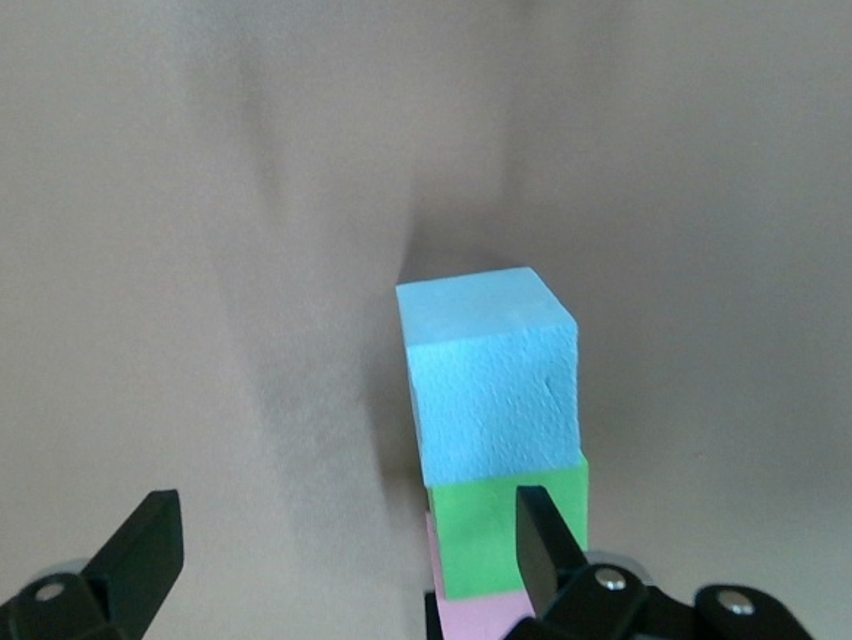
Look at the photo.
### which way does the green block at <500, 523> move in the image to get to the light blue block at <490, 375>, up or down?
Up.

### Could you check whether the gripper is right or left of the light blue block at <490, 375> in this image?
Left.

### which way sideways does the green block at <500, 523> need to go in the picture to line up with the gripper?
Left.

